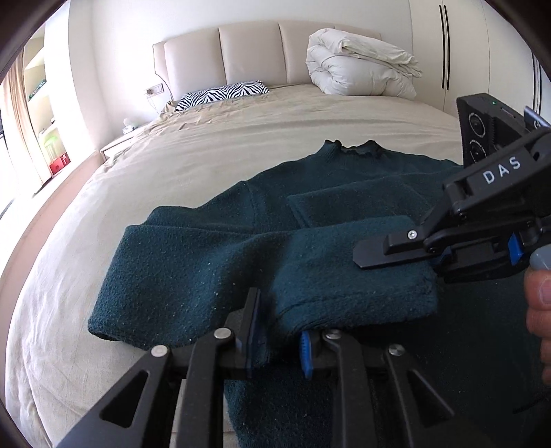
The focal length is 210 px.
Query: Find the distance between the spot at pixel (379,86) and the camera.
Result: 839 mm.
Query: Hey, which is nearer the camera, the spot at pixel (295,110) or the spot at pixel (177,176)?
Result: The spot at pixel (177,176).
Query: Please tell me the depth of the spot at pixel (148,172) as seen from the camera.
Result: 381 mm.
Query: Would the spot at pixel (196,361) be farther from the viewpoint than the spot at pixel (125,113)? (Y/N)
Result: N.
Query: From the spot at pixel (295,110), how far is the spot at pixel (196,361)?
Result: 775 mm.
